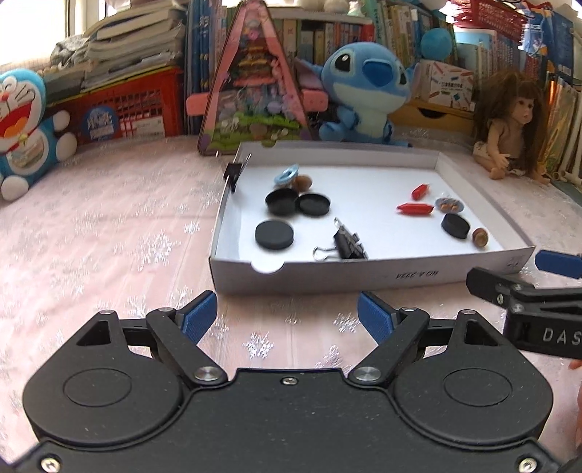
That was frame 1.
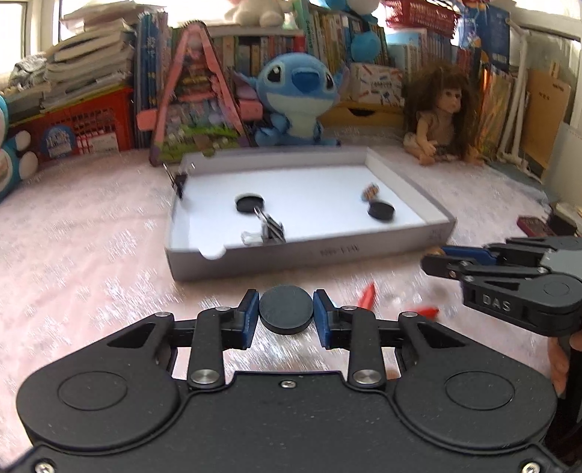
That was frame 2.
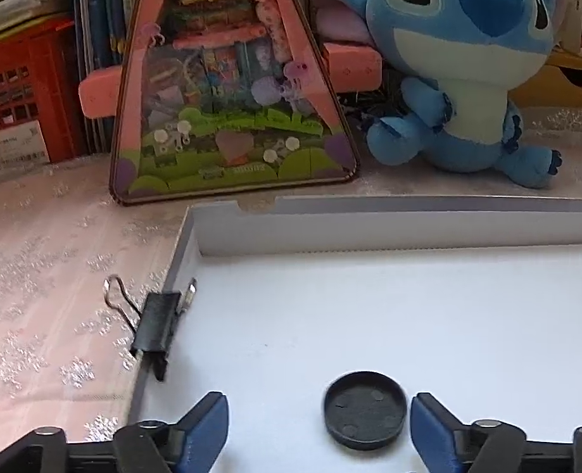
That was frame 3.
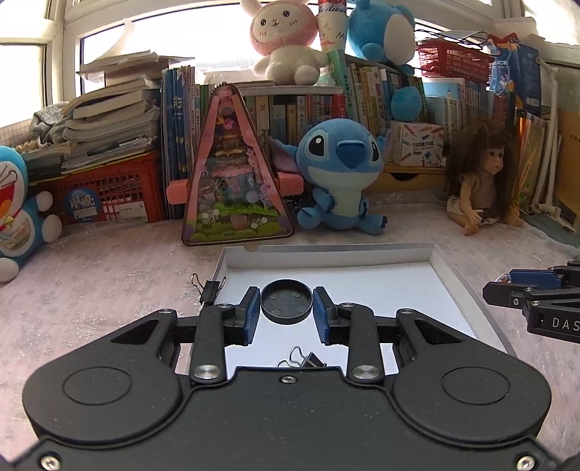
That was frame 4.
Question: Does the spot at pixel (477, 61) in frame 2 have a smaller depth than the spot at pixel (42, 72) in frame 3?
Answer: no

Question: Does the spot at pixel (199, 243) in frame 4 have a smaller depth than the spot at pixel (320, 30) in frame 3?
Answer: no

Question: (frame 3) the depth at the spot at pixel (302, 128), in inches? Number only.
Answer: 13.1

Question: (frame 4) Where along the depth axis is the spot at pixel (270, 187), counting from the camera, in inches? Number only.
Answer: 16.4

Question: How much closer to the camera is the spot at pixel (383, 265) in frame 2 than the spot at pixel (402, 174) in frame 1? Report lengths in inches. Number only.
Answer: 3.7

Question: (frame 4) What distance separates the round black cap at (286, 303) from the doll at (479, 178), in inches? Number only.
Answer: 21.1

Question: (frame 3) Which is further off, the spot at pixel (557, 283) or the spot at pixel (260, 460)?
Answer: spot at pixel (557, 283)

